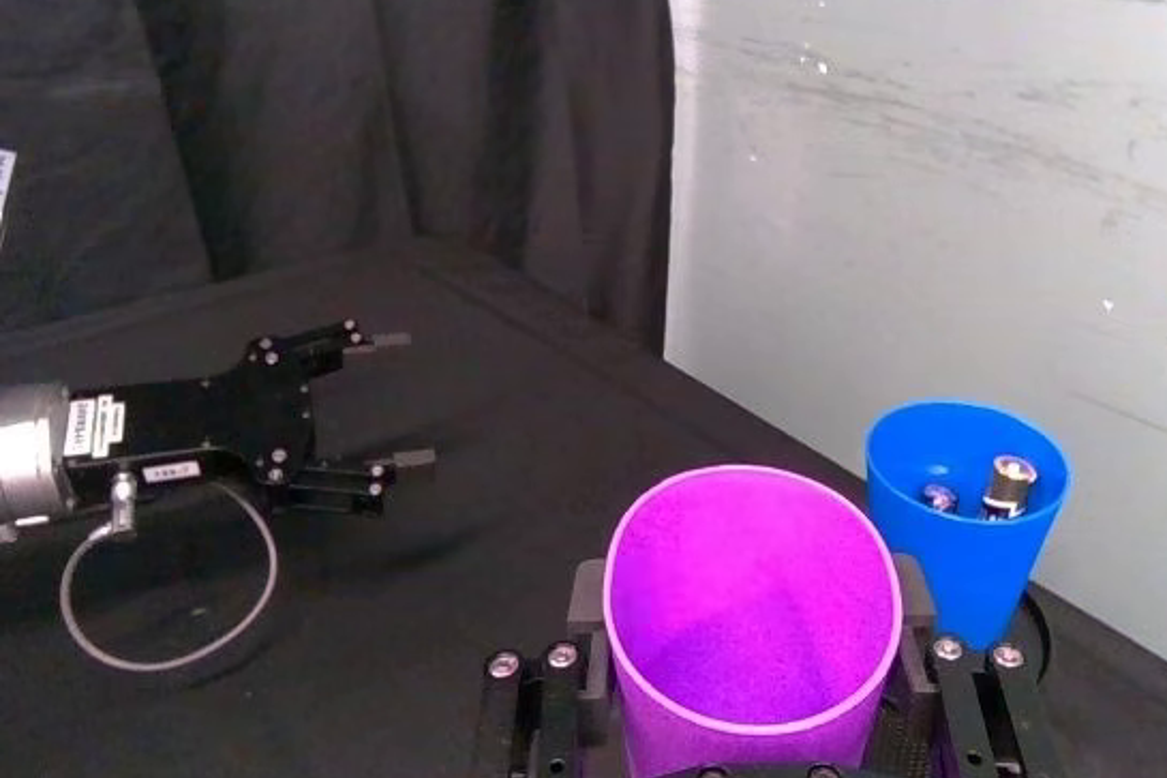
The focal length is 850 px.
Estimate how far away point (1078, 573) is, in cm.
78.6
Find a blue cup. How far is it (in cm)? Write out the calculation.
Location: (968, 532)
Edges: (865, 474), (1038, 553)
Size in the image = √((1038 - 865)² + (553 - 474)²) = 190 px
Actual size ≈ 5.6 cm
Distance = focal length × actual size / size in the image = 850 × 5.6 / 190 = 25.1 cm
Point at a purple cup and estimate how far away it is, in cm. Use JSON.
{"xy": [752, 626], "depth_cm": 17.2}
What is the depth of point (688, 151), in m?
1.006
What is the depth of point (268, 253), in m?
0.817
